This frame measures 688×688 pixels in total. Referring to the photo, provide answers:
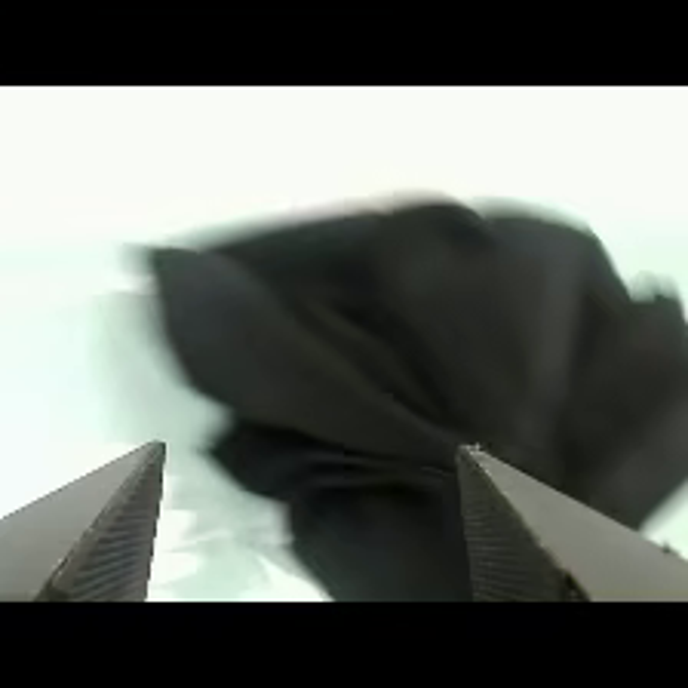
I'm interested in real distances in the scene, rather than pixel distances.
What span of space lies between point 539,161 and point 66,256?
0.26m

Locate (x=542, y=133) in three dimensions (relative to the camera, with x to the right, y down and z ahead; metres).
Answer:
(0.121, -0.121, 0.402)

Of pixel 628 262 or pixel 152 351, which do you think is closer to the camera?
pixel 152 351

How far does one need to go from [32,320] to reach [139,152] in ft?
0.26

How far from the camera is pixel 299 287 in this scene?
339mm

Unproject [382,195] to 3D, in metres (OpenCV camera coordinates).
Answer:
(0.030, -0.077, 0.355)

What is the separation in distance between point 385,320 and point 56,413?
0.520 ft

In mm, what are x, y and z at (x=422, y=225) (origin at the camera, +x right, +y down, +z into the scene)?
(51, -65, 367)

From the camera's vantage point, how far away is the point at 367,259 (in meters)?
0.35

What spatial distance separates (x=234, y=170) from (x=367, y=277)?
82 millimetres

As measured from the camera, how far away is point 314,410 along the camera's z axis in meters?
0.34

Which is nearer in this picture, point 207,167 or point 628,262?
point 207,167

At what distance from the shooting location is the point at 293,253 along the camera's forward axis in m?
0.34

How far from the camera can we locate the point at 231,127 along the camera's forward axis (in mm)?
313

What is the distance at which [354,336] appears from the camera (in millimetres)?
355

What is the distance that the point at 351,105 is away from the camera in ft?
1.12

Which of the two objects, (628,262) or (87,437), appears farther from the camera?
(628,262)

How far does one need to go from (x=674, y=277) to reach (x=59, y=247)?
376 mm

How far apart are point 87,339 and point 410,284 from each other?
0.16 m

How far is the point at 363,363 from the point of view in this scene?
0.36 m

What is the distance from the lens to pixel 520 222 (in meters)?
0.40
